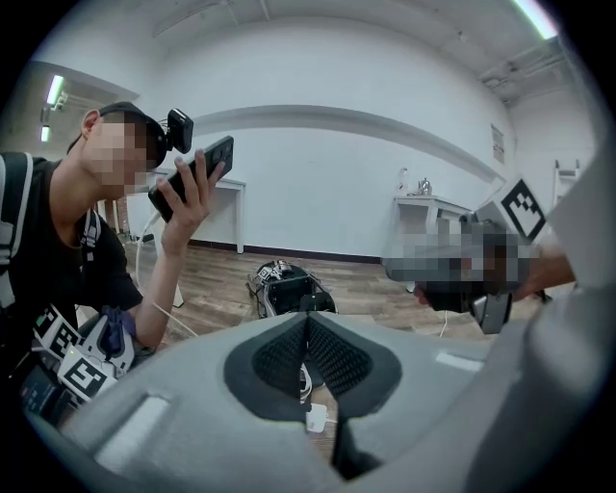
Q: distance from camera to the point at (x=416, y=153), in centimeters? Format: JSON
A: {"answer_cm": 120.8}
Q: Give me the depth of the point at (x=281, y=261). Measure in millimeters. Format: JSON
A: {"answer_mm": 1130}
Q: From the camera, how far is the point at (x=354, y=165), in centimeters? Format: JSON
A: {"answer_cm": 129.8}
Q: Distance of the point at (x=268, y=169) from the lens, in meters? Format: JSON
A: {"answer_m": 1.352}
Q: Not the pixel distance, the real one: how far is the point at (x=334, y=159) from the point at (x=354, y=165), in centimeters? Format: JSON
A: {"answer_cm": 20.7}
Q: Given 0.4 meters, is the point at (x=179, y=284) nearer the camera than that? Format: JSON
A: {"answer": false}
